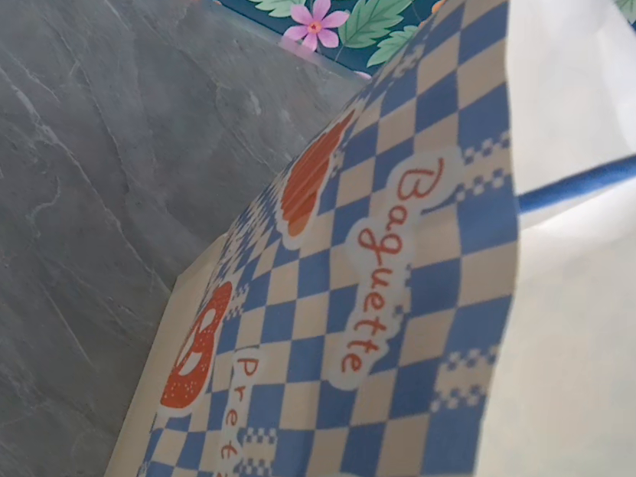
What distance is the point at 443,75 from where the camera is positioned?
126 millimetres

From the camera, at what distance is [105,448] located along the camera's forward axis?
28.8cm

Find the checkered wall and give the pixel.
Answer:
(358, 403)

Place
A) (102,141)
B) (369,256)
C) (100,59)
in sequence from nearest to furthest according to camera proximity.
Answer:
(369,256) < (102,141) < (100,59)

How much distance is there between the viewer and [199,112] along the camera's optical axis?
1.453 ft

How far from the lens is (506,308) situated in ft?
0.280

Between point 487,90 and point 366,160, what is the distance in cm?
3.0

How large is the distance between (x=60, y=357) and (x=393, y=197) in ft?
0.854

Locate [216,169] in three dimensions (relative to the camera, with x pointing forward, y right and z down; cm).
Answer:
(42.8, -8.9, -5.3)

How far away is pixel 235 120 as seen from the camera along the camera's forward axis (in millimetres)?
462

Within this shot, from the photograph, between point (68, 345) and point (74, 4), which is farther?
point (74, 4)

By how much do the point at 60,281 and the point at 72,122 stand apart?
0.399ft

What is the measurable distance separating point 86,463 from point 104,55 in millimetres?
299

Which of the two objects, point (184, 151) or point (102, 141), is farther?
point (184, 151)

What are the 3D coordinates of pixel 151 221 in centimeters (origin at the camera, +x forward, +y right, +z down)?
(37.2, -12.7, -1.2)

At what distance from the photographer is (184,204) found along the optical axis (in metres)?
0.396

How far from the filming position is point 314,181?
14.9 cm

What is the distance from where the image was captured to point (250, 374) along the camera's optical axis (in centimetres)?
13.1
